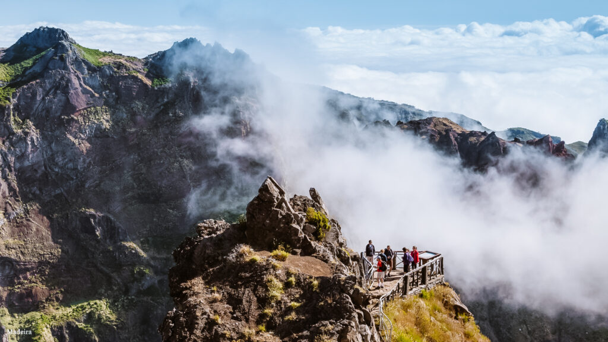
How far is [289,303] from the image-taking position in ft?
53.0

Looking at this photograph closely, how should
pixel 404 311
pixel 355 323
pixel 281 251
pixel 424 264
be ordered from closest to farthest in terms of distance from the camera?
1. pixel 355 323
2. pixel 281 251
3. pixel 404 311
4. pixel 424 264

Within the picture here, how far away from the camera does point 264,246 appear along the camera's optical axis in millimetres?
20625

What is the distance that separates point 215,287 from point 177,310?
1.78 meters

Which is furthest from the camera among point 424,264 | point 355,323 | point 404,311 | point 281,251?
point 424,264

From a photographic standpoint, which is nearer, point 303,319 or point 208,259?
point 303,319

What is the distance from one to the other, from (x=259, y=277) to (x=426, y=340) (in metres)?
9.42

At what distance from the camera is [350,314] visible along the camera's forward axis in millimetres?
15039

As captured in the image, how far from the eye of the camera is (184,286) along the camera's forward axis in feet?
60.8

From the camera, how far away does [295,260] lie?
19234 mm

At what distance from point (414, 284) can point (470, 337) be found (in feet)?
14.4

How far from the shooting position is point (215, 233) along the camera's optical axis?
21984 mm

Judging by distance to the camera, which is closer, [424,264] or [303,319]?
[303,319]

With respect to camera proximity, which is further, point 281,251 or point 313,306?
point 281,251

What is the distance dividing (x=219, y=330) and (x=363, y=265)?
11.2 m

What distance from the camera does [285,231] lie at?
68.5 feet

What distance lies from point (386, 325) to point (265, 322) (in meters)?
6.28

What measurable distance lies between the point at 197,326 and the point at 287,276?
12.6ft

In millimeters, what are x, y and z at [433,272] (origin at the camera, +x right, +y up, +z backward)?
(8484, -6651, -30109)

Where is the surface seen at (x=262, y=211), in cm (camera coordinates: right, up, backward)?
(-194, -188, -2120)

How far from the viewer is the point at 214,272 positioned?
19.0 metres

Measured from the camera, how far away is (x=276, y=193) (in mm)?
22016

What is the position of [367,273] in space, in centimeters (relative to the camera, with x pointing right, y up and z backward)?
(358, -574, -2567)
